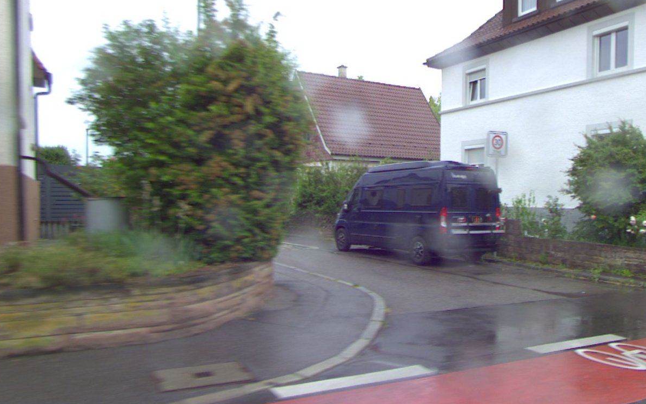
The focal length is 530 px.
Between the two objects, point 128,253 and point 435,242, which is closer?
point 128,253

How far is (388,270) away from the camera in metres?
11.6

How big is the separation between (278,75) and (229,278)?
2577mm

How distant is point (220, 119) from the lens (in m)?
6.69

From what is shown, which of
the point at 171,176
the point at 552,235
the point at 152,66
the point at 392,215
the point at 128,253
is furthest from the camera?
the point at 392,215

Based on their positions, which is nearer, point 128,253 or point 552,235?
point 128,253

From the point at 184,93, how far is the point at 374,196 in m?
9.37

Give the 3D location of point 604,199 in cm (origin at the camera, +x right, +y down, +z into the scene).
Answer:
(681, -5, 1237)

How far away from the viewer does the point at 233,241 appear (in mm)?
6974

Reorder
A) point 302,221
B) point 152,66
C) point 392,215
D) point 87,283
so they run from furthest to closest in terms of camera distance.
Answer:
point 302,221, point 392,215, point 152,66, point 87,283

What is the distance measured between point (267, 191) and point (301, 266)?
4.13 meters

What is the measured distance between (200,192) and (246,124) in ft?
3.26

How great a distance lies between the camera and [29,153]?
730cm

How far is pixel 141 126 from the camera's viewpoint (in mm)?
7261

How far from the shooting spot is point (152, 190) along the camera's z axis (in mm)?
7257

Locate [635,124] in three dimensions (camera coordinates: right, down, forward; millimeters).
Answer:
(8617, -2050, 14041)

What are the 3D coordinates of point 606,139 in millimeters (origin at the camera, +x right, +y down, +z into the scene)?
(6991, -1493, 12646)

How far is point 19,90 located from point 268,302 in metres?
4.09

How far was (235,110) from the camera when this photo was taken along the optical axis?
6632mm

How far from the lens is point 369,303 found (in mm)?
7423

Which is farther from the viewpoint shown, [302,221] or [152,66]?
[302,221]

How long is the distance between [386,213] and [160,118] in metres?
8.77

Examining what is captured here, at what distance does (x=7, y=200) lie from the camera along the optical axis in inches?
276
